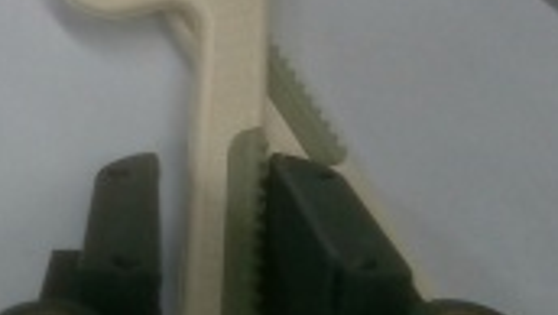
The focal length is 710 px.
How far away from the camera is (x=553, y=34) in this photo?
129 millimetres

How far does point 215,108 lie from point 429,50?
0.048 m

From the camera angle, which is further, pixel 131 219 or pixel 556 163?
pixel 556 163

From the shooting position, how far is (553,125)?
12.6cm

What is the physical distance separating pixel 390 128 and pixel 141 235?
58mm

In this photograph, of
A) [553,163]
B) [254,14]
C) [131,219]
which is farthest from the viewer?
[553,163]

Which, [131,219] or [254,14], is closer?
[131,219]

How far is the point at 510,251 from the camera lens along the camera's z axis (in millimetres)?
120

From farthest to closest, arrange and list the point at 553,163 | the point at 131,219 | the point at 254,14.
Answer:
the point at 553,163 → the point at 254,14 → the point at 131,219

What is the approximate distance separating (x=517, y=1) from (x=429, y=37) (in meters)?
0.016

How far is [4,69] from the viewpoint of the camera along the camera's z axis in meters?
0.116

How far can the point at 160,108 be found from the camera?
118 millimetres

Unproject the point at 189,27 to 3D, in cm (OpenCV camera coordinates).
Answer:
(-1.5, -2.1, 11.6)

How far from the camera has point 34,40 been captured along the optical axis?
11.8cm

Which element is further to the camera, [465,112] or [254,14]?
[465,112]

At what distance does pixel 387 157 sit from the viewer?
12.1cm

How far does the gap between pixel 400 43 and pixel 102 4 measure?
0.051m

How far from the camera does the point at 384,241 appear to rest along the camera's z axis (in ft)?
0.253

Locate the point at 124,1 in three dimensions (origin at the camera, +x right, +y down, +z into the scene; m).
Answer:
(-0.026, -0.026, 0.117)

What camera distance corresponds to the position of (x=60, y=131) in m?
0.115

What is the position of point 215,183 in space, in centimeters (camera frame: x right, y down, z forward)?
(-0.8, 0.3, 9.0)
